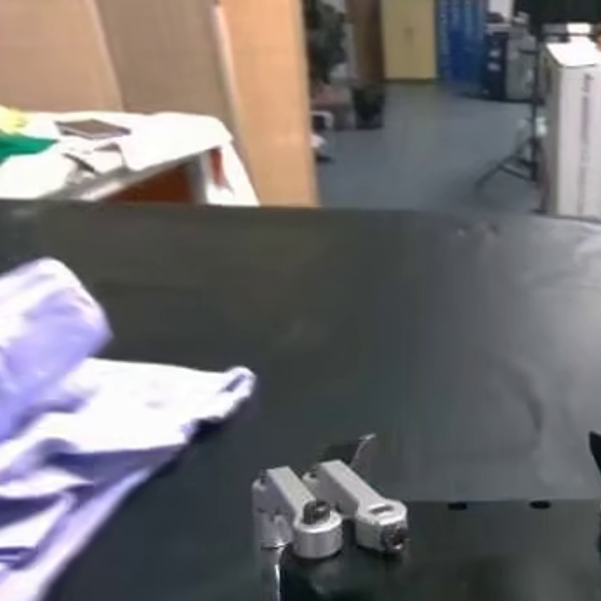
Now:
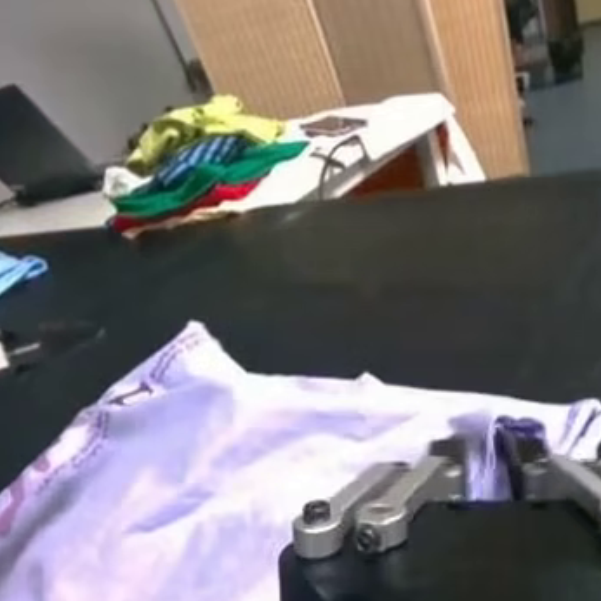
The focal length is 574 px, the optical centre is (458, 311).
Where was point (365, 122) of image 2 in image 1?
[129, 131]
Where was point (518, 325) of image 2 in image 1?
[213, 319]
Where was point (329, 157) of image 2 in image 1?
[81, 159]
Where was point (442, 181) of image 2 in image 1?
[210, 201]
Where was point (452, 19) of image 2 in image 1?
[248, 49]
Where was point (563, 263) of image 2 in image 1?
[267, 275]
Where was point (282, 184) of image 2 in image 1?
[16, 178]
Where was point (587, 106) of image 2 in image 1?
[382, 155]
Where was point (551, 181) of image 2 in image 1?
[282, 211]
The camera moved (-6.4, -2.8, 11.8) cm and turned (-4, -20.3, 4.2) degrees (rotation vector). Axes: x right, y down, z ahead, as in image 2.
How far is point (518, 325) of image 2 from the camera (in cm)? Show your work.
Same point in image 1: (213, 319)
Lens distortion: small
With the camera's turn undone = (213, 319) rotated by (4, 20.3, -4.2) degrees = (429, 289)
Shift in x = 429 - 518 = -89 px
Pixels from centre = 429 - 458 = -29 px
Depth = (focal length × move right - pixels from centre × move ahead) / shift = (574 × (-6.4) - (-29) × 11.8) / (-89) = (-3673.6 - (-342.2)) / (-89) = -3331.4 / (-89) = 37.4 cm
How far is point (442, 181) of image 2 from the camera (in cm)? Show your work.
Same point in image 1: (210, 201)
Lens distortion: small
With the camera's turn undone = (210, 201) rotated by (4, 20.3, -4.2) degrees = (417, 180)
Shift in x = 417 - 442 = -25 px
Pixels from centre = 417 - 458 = -41 px
Depth = (focal length × move right - pixels from centre × move ahead) / shift = (574 × (-6.4) - (-41) × 11.8) / (-25) = (-3673.6 - (-483.8)) / (-25) = -3189.8 / (-25) = 127.6 cm
